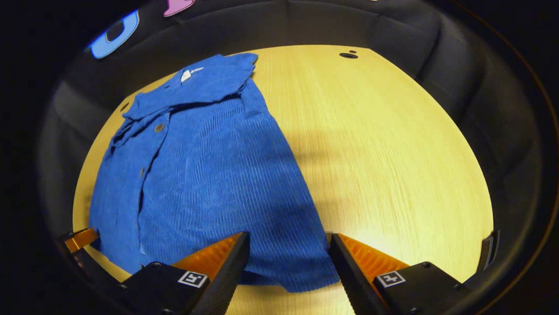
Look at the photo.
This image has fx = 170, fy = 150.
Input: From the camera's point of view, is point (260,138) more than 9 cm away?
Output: Yep
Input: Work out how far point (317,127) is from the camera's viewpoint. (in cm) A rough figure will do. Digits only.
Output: 21
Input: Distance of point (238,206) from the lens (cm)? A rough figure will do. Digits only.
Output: 15
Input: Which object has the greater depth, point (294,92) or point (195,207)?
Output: point (294,92)
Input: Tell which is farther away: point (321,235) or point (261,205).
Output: point (261,205)
